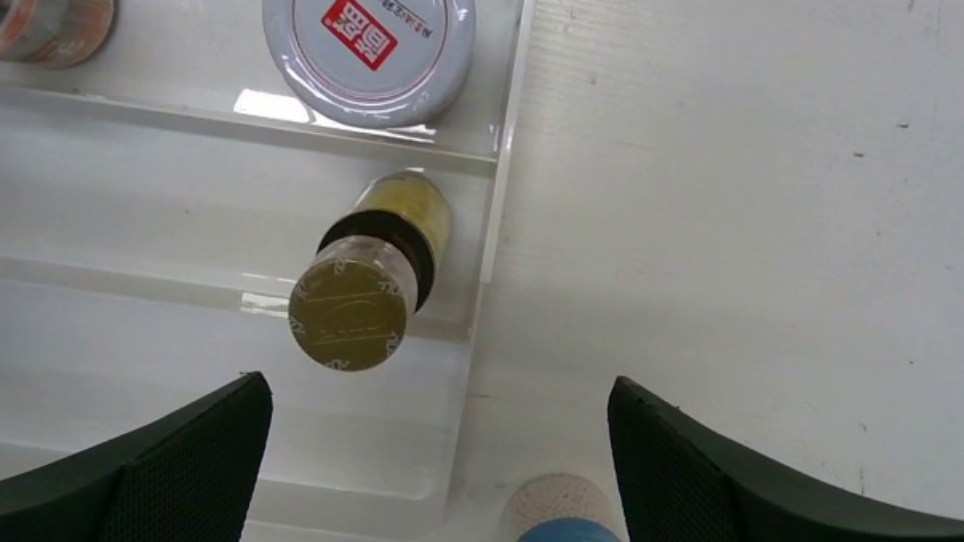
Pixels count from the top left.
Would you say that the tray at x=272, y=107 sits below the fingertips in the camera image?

No.

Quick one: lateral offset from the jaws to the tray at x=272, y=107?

Left by 7.9 cm.

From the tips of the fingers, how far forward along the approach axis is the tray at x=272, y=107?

16.4 cm.

